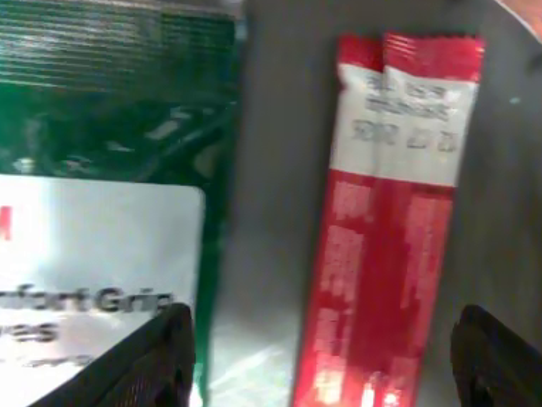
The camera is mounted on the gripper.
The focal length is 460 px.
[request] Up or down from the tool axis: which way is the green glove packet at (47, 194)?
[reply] up
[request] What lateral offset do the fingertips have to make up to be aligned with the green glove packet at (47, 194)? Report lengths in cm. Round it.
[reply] left 6 cm
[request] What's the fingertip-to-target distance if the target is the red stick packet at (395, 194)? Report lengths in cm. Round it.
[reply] 4 cm
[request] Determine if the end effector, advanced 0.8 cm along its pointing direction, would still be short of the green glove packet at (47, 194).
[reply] yes
